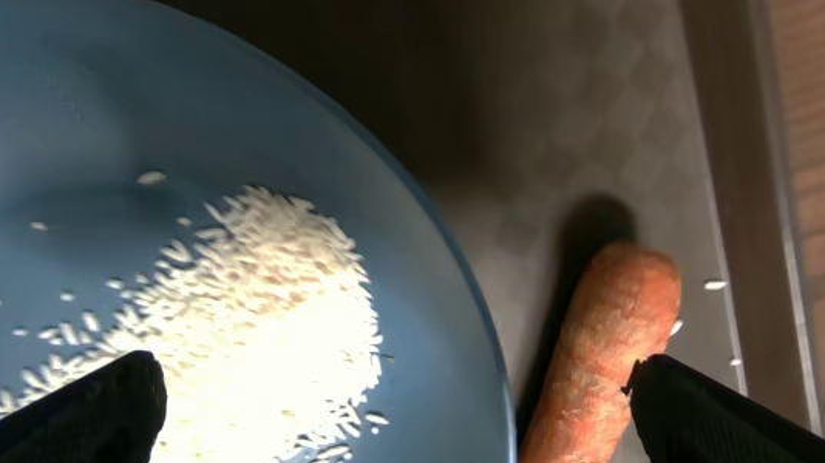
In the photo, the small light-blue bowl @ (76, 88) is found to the left of the gripper.
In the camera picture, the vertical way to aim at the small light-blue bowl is up.
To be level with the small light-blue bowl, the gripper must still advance 53 mm.
